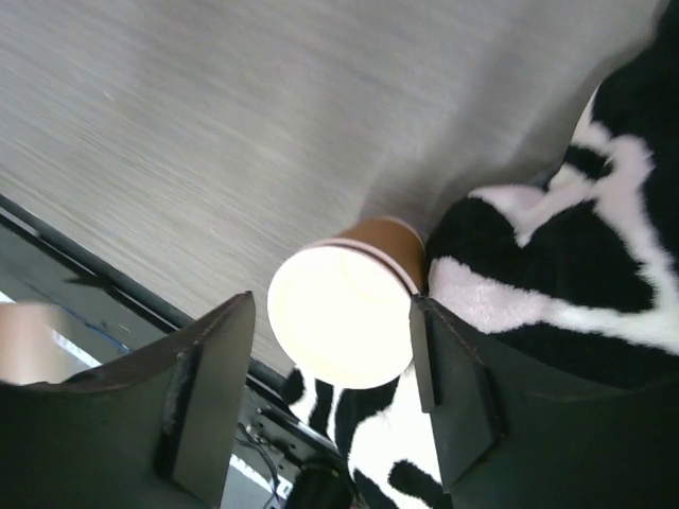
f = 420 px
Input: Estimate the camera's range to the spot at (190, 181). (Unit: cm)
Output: ~36.0 cm
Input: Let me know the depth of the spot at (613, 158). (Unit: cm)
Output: ~18.2 cm
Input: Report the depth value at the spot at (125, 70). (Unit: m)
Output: ~0.342 m
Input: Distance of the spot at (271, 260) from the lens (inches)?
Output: ~14.2 in
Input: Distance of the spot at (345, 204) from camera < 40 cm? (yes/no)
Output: yes
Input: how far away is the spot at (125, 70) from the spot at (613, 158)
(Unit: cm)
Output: ~35.7 cm
